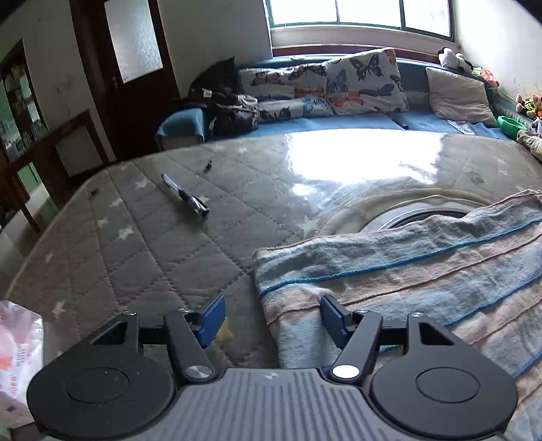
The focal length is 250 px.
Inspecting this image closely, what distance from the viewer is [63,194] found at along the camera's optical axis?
81.14 inches

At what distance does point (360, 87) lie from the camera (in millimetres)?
1407

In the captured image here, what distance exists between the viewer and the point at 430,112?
4.615 feet

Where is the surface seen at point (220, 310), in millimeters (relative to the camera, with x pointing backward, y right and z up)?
(-129, -28, -39)

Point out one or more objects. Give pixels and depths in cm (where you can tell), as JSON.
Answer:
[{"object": "door", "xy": [128, 67], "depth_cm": 173.9}, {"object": "window", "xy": [359, 13]}, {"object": "glossy table cover", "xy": [355, 160], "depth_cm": 31.4}]

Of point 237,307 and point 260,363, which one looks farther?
point 237,307

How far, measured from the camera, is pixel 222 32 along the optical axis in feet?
4.490

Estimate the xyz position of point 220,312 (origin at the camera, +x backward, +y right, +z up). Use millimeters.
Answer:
(-129, -28, -40)

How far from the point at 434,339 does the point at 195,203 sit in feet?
0.830

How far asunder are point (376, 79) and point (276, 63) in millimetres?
699

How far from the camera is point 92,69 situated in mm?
1451

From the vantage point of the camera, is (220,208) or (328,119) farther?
(328,119)

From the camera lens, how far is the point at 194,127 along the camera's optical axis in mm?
1115

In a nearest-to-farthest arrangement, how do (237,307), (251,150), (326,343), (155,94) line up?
(326,343) < (237,307) < (251,150) < (155,94)

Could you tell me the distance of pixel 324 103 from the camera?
142.7 centimetres

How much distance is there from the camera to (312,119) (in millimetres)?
1367

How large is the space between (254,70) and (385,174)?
161.0 centimetres

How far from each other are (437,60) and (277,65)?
4.977ft
